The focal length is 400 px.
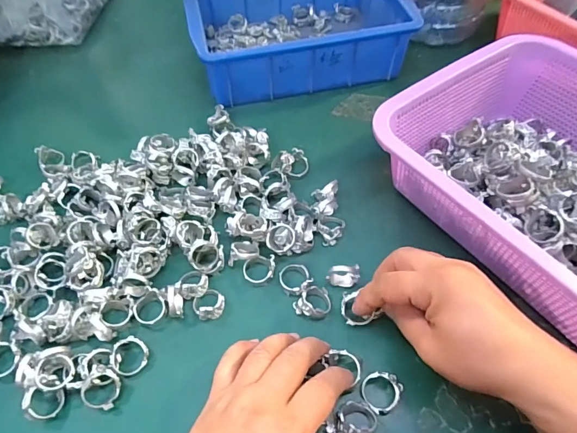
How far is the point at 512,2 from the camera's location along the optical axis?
0.452 m

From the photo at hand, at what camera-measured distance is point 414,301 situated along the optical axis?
255mm

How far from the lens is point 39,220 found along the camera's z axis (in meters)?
0.349

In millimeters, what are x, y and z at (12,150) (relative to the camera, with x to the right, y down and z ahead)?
(-297, -71, 414)

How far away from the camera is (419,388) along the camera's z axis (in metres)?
0.289

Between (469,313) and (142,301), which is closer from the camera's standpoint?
(469,313)

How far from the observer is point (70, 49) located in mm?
523

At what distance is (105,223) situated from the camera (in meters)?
0.353

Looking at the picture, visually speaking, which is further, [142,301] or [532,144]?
[532,144]

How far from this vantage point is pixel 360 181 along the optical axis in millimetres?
394

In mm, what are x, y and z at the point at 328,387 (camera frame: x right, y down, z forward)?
(25, 107, 252)

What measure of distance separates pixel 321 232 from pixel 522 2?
0.338 meters

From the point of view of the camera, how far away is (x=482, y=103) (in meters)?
0.410

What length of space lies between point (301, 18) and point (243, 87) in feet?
0.564

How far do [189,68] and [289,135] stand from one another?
0.565 feet

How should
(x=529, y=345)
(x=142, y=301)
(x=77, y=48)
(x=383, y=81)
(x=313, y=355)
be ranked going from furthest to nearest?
(x=77, y=48)
(x=383, y=81)
(x=142, y=301)
(x=313, y=355)
(x=529, y=345)

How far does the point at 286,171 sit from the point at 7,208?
261mm

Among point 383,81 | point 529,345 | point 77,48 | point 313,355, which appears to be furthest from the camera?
point 77,48

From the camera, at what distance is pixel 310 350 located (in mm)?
269

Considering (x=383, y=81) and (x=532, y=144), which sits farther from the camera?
(x=383, y=81)

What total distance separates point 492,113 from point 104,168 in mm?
390

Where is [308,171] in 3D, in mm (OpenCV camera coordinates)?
(19, -45, 402)

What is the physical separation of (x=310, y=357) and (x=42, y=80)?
475 millimetres
